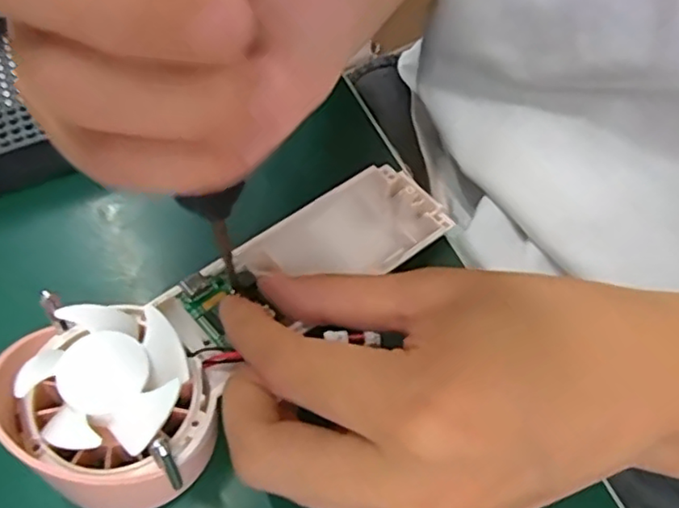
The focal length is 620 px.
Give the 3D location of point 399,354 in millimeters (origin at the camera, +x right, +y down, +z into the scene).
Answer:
(15, 26, 162)

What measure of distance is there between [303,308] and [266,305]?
0.047ft

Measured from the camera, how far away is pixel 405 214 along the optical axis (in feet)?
0.864

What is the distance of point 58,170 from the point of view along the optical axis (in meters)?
0.271

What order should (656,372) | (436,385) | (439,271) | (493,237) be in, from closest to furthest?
(436,385) → (656,372) → (439,271) → (493,237)

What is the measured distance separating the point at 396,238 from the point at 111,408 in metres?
0.134

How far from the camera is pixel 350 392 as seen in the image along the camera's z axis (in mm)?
157

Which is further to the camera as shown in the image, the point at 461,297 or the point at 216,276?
the point at 216,276

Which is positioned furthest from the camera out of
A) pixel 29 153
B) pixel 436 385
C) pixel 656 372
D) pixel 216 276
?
pixel 29 153

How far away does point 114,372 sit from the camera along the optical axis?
0.180m

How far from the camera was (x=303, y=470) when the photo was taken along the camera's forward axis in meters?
0.163

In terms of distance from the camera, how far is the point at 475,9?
0.987 feet

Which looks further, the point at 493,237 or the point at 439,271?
the point at 493,237

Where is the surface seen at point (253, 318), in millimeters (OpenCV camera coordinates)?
(-27, 20, 190)

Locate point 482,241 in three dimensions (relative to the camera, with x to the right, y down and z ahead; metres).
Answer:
(0.074, -0.006, 0.334)

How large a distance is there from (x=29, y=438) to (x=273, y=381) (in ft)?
0.261

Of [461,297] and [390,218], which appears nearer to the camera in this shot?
[461,297]

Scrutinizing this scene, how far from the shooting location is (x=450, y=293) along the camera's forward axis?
7.20 inches

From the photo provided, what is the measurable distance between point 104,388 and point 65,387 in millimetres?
11

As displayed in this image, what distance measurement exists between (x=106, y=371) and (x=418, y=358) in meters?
0.093

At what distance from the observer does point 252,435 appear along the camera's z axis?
169 mm

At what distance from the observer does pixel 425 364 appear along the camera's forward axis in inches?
6.04

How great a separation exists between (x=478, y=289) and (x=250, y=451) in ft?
0.258
